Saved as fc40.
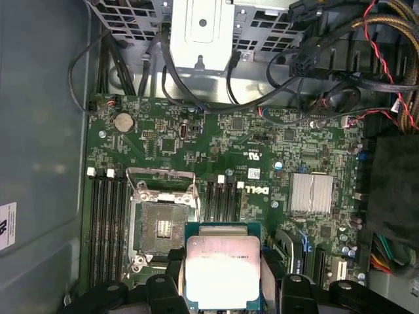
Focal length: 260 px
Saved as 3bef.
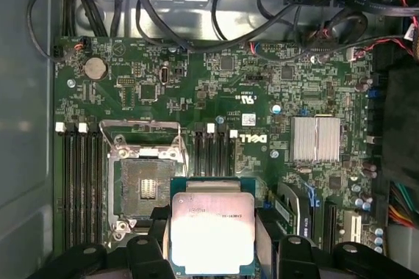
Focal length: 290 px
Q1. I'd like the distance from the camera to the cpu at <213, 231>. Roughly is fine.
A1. 6 inches

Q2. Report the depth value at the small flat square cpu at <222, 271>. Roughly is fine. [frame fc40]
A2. 6 inches

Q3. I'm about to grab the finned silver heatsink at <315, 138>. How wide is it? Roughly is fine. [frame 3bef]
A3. 2 inches

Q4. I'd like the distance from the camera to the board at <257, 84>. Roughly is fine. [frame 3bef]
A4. 11 inches

